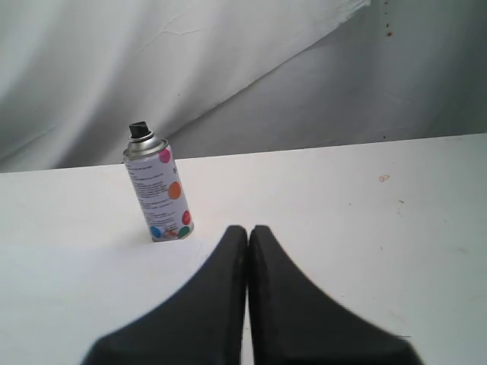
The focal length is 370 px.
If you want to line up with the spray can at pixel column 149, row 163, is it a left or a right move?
left

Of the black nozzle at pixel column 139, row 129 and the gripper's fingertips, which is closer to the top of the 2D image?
the black nozzle at pixel column 139, row 129

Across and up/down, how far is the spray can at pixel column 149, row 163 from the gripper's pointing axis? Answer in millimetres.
left by 112; down by 81

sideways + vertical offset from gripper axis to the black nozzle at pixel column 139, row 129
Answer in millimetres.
left by 125; down by 45

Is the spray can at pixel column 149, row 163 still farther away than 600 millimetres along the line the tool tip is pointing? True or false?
false

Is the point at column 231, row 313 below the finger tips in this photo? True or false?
true

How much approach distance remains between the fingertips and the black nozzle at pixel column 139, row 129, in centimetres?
35.0

